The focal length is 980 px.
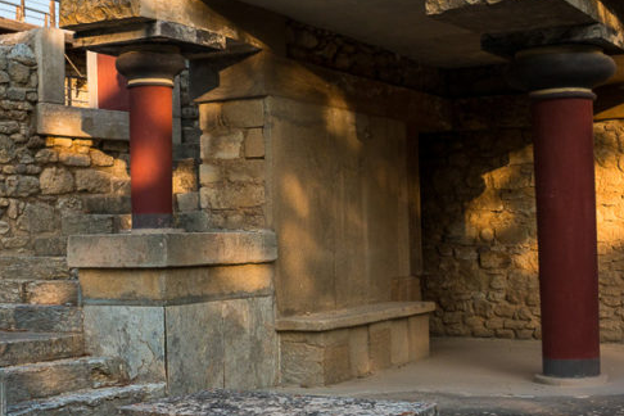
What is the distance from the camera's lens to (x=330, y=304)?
7.30 metres

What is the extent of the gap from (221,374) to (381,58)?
11.4ft

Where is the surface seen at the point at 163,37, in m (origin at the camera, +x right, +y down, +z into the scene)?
(-0.91, -1.04, 5.91)

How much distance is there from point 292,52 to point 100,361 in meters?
2.70

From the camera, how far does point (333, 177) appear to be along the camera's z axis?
293 inches

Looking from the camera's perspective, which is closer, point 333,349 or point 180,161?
point 333,349

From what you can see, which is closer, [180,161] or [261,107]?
[261,107]

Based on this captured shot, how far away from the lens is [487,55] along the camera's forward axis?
352 inches

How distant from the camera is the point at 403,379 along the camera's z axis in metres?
6.95

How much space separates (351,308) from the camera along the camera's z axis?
7.45 m

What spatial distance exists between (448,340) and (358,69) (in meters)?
3.07

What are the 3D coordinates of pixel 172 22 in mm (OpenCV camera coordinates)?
(-860, -1149, 5961)

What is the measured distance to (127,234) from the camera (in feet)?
18.5

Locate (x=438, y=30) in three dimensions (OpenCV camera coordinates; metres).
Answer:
(0.95, -1.36, 7.54)

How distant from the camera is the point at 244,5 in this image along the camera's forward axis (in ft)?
21.6

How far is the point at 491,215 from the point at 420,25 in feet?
10.6

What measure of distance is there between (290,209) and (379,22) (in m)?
1.55

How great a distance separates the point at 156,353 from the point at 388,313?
2.34 meters

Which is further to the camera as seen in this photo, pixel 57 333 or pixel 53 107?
pixel 53 107

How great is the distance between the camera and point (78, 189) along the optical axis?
7.99m

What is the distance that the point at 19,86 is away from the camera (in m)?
7.49
